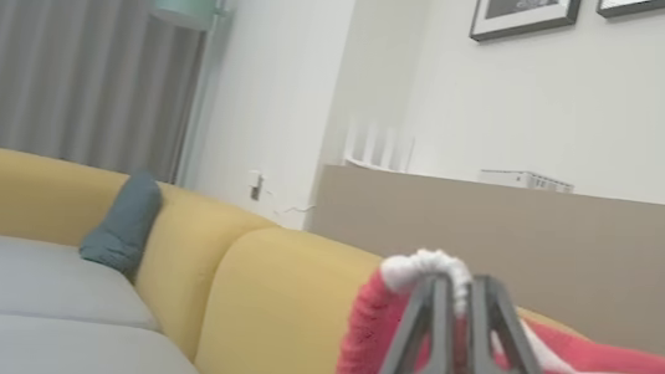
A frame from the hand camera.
Q: If I'm looking through this camera, how far away is the surface at (x=147, y=16)?
A: ~3.75m
Q: i need the depth for the surface at (x=93, y=342)
A: ~1.38m
Q: Where along the depth axis is the surface at (x=256, y=4), counting from the camera?
A: ~3.08m
Q: quick check: the surface at (x=332, y=76) or the surface at (x=249, y=158) closer to cam?
A: The surface at (x=332, y=76)
Q: From where the camera sits, does the surface at (x=577, y=96) lie nearer than the surface at (x=16, y=276)?
A: Yep
